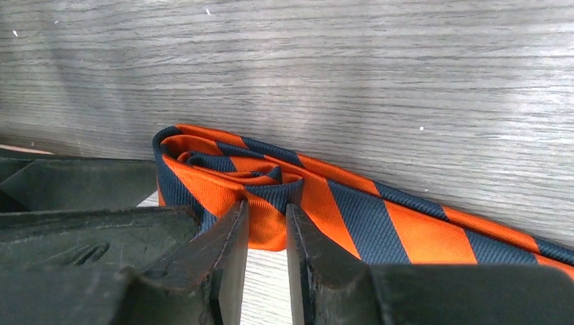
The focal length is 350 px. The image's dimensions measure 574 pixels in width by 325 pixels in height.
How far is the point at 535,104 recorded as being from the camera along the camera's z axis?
11.6 centimetres

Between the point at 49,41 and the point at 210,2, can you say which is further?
the point at 49,41

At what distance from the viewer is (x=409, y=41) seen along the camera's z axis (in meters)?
0.121

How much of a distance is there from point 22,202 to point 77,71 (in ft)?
0.244

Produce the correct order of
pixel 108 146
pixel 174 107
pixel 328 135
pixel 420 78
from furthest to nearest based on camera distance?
pixel 108 146 → pixel 174 107 → pixel 328 135 → pixel 420 78

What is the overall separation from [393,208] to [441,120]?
1.47 inches

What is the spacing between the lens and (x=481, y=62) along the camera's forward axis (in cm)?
11.6

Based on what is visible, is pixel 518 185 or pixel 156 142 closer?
pixel 518 185

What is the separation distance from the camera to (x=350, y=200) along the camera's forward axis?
0.142 metres

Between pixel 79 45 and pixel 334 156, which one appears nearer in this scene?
pixel 334 156

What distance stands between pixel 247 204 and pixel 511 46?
0.104 metres

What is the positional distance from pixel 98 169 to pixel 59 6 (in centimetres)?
8.4

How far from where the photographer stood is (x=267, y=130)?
6.12 inches

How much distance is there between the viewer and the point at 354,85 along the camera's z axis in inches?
5.27

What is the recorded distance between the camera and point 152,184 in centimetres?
18.4

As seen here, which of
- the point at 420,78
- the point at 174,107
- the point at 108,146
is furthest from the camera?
the point at 108,146

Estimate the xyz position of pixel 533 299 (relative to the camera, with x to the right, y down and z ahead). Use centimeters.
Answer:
(2.3, 1.3, 3.3)

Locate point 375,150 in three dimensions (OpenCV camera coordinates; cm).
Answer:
(3.6, -0.5, 14.1)

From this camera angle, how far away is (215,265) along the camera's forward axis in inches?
3.14

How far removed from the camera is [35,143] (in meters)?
0.223

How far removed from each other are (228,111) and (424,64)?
0.274 ft

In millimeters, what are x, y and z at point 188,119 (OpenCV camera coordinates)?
(-49, -21, 169)

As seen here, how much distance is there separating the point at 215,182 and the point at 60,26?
0.125m
